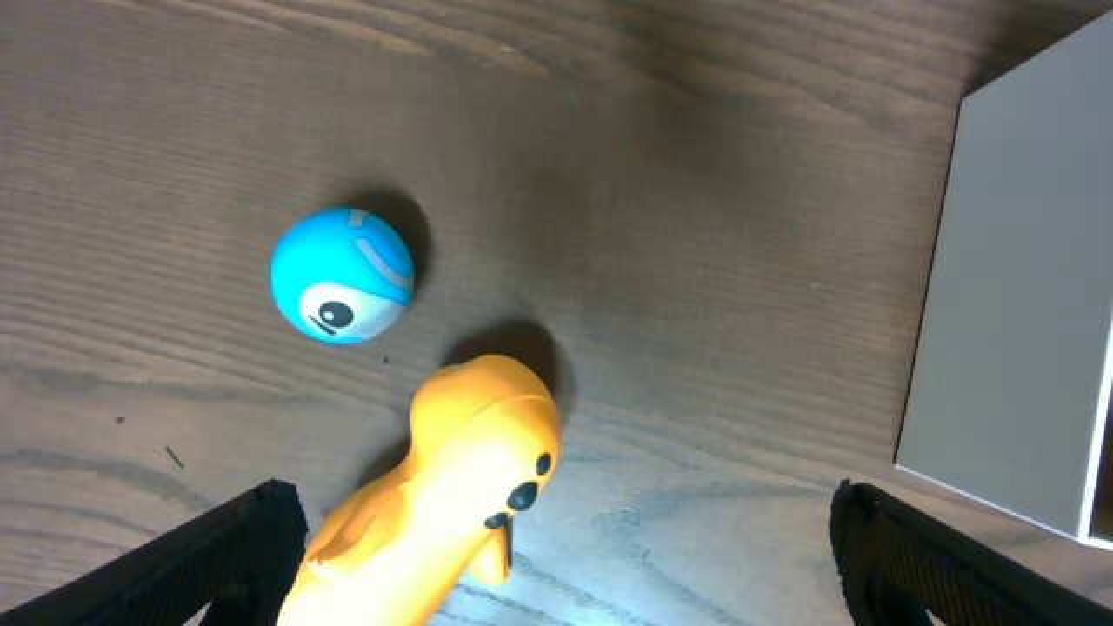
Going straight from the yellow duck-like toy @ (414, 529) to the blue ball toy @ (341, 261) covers 4.2 inches.
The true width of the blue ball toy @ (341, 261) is 2.2 inches.
